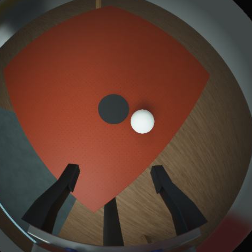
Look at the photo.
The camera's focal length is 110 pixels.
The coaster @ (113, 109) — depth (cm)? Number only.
29.2
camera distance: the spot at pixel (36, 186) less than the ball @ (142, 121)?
nope
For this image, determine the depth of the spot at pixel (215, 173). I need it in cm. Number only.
140.3
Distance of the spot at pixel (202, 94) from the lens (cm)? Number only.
152.8
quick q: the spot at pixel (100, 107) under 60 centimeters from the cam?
yep
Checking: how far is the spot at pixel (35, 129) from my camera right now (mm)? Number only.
245
